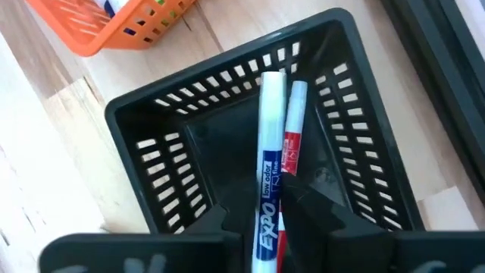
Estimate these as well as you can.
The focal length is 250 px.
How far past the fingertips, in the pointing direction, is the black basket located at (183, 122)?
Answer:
5.1 centimeters
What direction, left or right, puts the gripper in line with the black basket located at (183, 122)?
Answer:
Left
